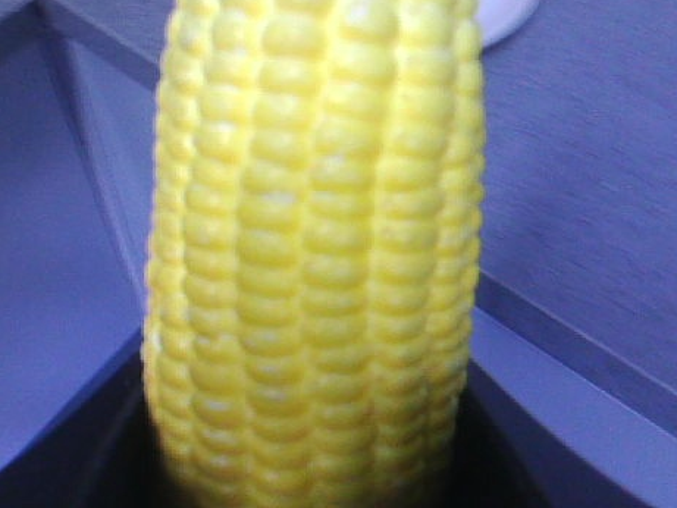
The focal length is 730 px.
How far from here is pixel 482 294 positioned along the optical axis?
48.0cm

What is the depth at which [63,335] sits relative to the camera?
36.11 inches

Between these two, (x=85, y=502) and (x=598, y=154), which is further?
(x=598, y=154)

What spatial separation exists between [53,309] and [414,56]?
2.801 ft

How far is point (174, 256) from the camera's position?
0.09 meters

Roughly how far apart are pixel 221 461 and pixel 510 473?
3.6 cm

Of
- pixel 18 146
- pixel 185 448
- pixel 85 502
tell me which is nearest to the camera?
pixel 85 502

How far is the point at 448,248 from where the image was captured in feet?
0.31

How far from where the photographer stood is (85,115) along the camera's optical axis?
69.2 cm

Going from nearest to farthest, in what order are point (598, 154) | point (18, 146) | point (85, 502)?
point (85, 502)
point (598, 154)
point (18, 146)

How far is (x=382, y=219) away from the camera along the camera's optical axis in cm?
8.8

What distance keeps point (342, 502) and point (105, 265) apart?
85.6 centimetres

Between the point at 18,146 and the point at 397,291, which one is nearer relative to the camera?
the point at 397,291

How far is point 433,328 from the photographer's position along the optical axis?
0.10m

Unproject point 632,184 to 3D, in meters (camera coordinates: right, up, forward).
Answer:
(0.193, 0.047, 0.492)

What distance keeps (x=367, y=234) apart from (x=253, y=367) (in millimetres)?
22

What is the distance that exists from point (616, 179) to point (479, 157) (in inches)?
16.97

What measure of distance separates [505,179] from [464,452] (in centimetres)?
40.8

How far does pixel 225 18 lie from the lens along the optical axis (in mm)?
85

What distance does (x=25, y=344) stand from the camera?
0.85 m

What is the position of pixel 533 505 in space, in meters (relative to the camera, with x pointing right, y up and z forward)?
(0.020, -0.026, 0.078)

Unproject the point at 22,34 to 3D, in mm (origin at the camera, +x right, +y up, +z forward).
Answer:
(-249, 174, 560)
